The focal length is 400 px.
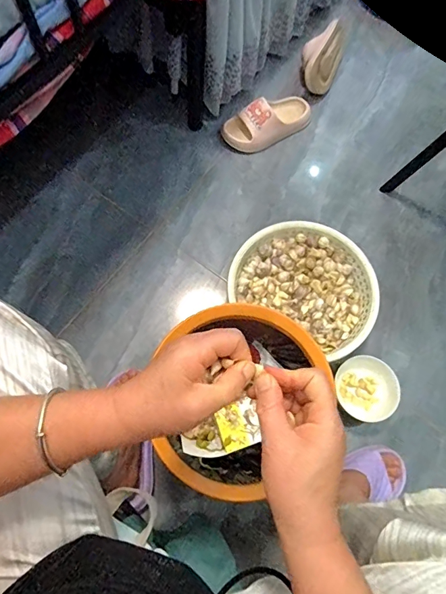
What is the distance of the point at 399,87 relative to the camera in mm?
1108

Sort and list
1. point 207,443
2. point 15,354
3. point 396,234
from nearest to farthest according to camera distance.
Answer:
1. point 15,354
2. point 207,443
3. point 396,234

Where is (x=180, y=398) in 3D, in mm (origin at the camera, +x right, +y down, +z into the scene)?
(-33, 78, 312)

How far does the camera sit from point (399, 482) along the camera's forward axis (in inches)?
29.45

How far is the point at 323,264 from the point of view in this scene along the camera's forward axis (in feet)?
2.717

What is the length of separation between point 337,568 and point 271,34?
110.8cm

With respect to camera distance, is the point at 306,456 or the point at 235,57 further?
the point at 235,57

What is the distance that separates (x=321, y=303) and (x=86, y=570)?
59.1 cm

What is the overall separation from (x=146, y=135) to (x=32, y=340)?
0.749 metres

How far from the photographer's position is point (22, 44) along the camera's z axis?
1.710ft

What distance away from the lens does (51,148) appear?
0.959 meters

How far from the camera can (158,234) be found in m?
0.943

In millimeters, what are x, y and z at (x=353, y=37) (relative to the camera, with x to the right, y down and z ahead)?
(372, -742, 1154)

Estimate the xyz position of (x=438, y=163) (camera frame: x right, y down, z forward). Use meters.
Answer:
(0.540, -0.335, 1.013)

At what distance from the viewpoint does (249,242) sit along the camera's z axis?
82.3 cm

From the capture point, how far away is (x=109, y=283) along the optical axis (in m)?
0.905

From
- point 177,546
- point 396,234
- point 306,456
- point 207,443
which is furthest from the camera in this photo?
point 396,234

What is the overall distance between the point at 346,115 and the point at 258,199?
1.148 feet

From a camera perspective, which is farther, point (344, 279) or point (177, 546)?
point (344, 279)

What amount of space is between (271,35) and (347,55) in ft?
0.838

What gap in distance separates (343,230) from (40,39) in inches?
27.60

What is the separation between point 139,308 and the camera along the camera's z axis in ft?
2.930

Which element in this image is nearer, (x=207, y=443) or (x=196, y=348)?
(x=196, y=348)
